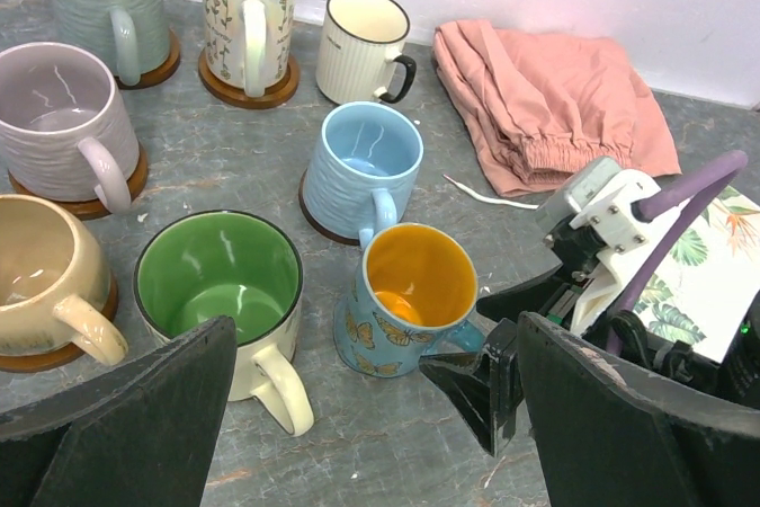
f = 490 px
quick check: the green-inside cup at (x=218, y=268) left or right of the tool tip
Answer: left
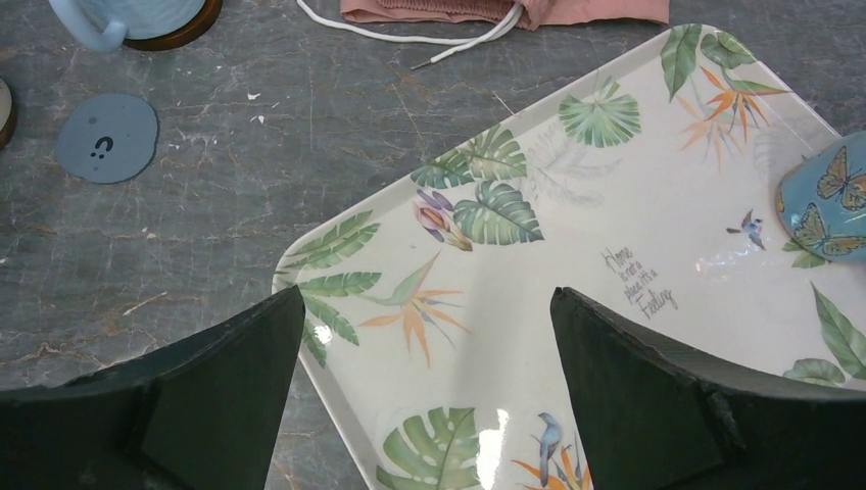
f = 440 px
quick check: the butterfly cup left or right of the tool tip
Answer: right
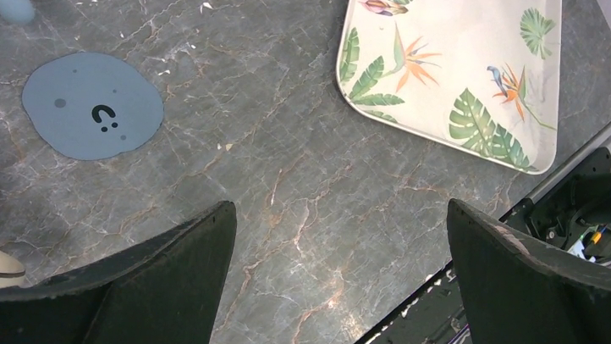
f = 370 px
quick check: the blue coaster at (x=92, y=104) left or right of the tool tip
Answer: left
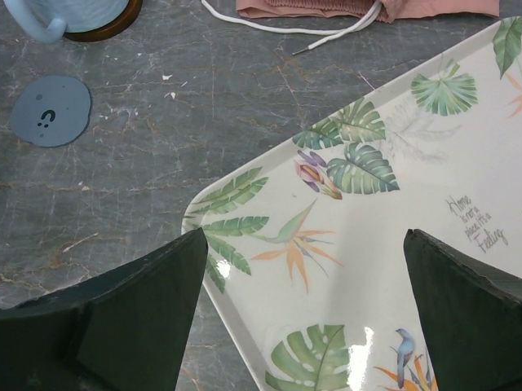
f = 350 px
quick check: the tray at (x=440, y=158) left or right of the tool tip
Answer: right
